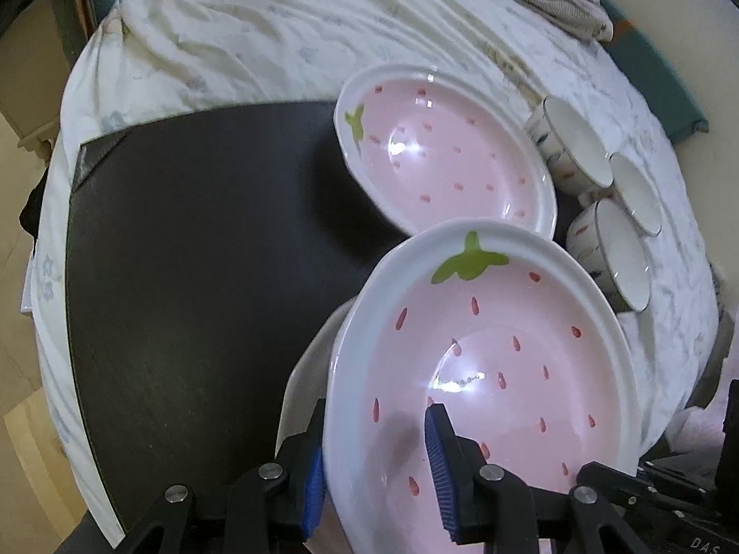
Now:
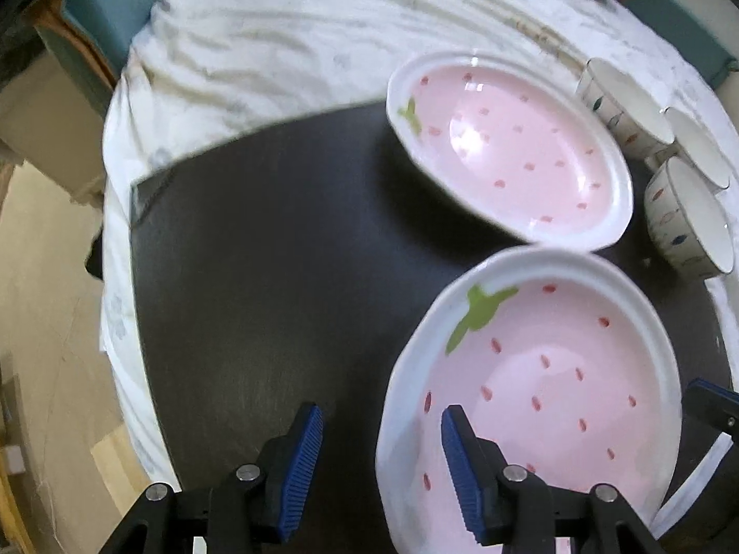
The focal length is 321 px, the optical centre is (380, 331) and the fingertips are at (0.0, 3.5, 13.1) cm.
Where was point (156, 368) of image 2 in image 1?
[80, 338]
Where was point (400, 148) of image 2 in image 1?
[338, 150]
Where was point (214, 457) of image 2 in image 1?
[130, 432]
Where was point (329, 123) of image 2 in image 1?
[278, 115]
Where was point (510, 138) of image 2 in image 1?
[446, 156]
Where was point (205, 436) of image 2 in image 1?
[124, 412]
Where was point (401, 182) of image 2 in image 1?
[332, 184]
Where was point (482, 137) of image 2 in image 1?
[419, 152]
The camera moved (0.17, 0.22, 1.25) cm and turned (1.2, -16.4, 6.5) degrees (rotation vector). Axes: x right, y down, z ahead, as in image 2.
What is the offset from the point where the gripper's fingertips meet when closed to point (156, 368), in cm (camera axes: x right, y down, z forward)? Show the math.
Match in image 1: (80, 338)
Lens distortion: too large to triangulate
Depth by eye ≈ 15.9 cm
Right of the camera ≈ -13.5 cm
Down from the camera ≈ 2.3 cm
Offset = (right, down, depth) - fingertips = (-13.5, 2.3, 15.9) - (0.0, 3.5, 13.1) = (-13.5, -1.2, 2.8) cm
Between the fingers? no
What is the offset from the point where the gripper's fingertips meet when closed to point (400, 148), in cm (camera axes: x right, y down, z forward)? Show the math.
Match in image 1: (338, 150)
Lens distortion: too large to triangulate
Depth by eye ≈ 19.6 cm
Right of the camera ≈ 1.4 cm
Down from the camera ≈ -12.7 cm
Offset = (right, down, depth) - fingertips = (1.4, -12.7, 19.6) - (0.0, 3.5, 13.1) = (1.4, -16.2, 6.5) cm
Between the fingers? no
